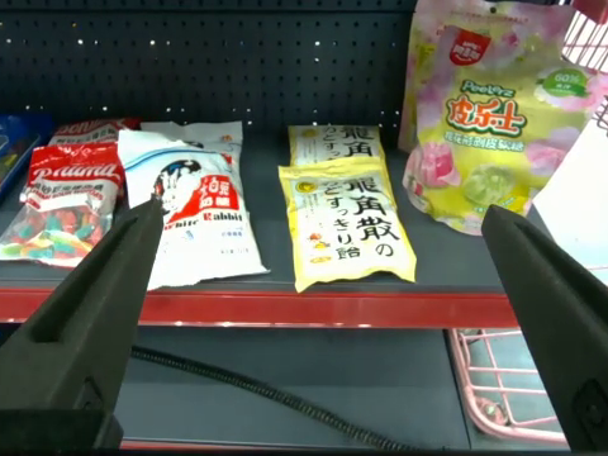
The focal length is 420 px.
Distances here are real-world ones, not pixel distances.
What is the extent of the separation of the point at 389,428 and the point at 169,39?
57.6 centimetres

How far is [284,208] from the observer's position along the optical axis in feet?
1.428

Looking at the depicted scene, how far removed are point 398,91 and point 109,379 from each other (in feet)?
1.580

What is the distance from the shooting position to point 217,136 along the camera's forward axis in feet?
1.628

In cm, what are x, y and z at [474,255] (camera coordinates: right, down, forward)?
(16.4, 2.7, 40.4)

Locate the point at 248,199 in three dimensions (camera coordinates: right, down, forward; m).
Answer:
(-0.058, -0.030, 0.446)

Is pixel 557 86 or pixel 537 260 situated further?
pixel 557 86

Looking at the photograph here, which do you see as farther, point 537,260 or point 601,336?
point 537,260

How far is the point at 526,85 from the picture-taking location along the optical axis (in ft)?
1.146

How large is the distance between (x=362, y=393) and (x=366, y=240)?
33.3 centimetres

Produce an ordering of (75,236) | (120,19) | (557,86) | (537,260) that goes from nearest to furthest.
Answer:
(537,260) → (557,86) → (75,236) → (120,19)

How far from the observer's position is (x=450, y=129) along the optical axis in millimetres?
385

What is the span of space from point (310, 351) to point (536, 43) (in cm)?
49.4

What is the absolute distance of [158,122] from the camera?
532 millimetres

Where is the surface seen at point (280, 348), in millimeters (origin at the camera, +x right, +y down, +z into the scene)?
(-36, 191, 656)

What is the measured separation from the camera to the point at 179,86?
0.500 metres

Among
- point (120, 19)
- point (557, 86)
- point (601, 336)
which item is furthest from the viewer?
point (120, 19)

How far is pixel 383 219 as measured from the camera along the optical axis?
0.401m

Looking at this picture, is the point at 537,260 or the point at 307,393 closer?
the point at 537,260

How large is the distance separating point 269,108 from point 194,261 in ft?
0.807

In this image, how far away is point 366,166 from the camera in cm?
46.4

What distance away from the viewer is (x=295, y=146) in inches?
19.38

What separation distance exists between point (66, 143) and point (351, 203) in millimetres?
340
